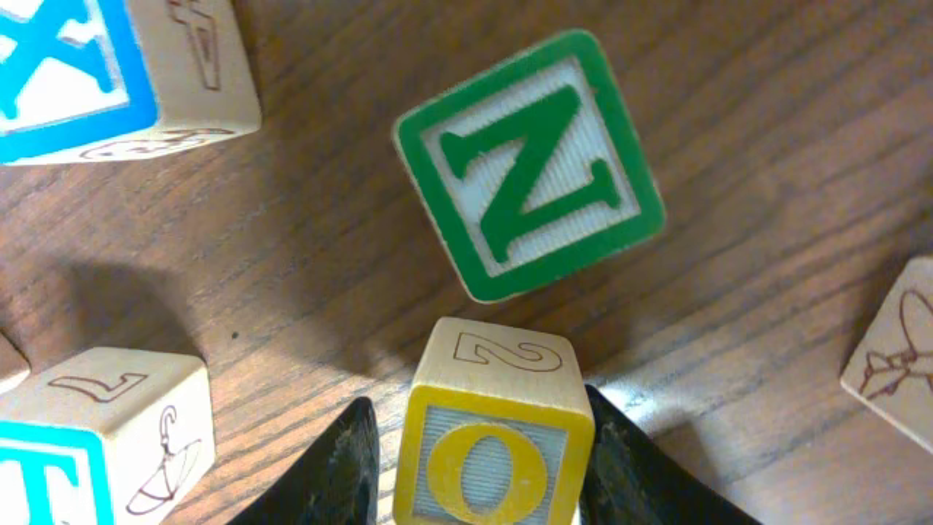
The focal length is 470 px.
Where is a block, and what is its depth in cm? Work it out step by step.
Location: (519, 150)
Edges: (432, 218), (630, 123)
Size in pixels = sqrt((630 - 432)**2 + (218 - 123)**2) = 220 px
Real size ~ 2.9 cm
Depth = focal length * real size / size in pixels = 470 * 2.9 / 220 = 6.2 cm
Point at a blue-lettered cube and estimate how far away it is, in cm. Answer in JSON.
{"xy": [127, 88], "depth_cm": 6.8}
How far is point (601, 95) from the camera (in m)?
0.061
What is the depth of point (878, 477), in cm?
10.3
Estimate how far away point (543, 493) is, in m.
0.078
